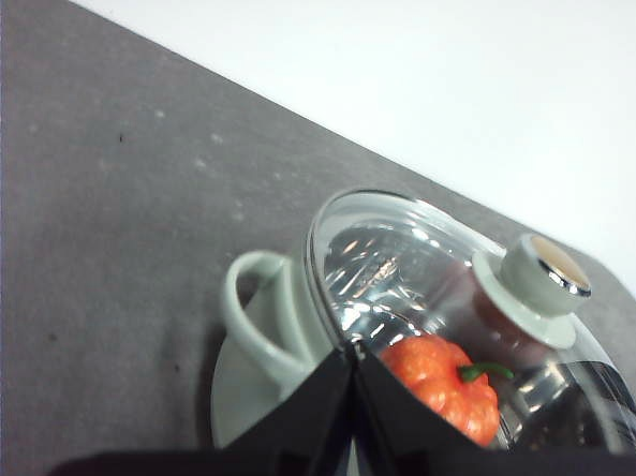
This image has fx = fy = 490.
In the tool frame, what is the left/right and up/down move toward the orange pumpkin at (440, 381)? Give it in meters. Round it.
Right 0.05 m; down 0.09 m.
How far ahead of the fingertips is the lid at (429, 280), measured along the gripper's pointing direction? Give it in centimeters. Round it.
24 cm.
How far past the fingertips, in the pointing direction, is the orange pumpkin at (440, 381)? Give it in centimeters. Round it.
13 cm.
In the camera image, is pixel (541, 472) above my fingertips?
No.
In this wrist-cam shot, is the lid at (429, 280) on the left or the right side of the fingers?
Right.
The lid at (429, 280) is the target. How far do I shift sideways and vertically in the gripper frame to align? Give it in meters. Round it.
Right 0.06 m; down 0.08 m.
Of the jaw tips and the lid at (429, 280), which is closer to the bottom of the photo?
The jaw tips.
